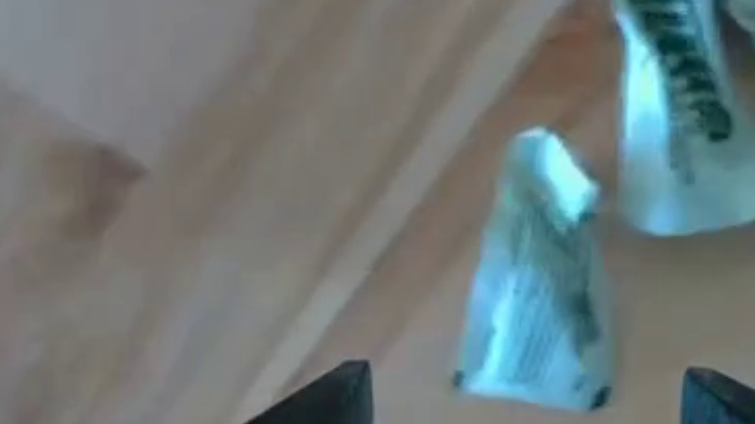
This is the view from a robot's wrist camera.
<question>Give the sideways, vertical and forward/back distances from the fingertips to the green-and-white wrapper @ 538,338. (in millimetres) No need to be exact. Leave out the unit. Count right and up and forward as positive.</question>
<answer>2, 2, 21</answer>
